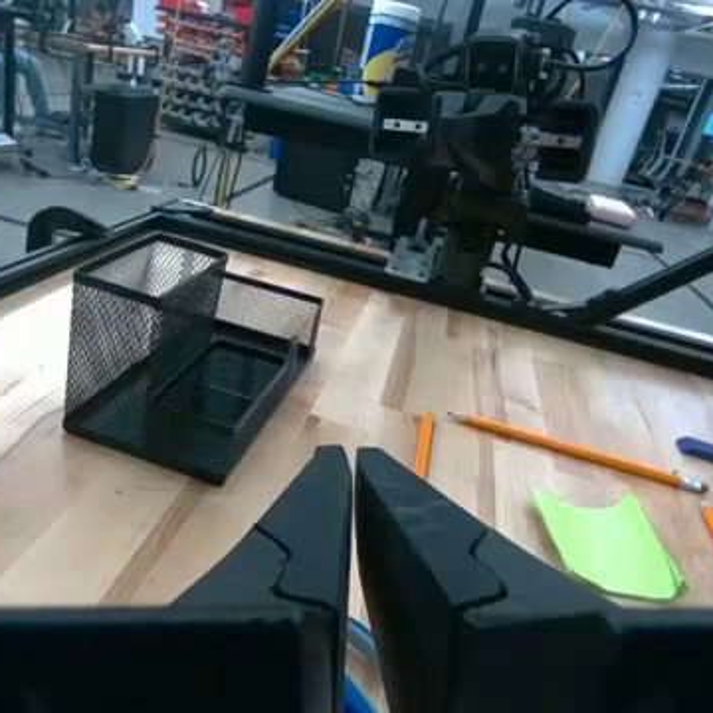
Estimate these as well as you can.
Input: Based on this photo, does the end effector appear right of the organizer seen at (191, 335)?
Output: yes
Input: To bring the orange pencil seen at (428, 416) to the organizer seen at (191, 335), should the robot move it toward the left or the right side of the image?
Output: left
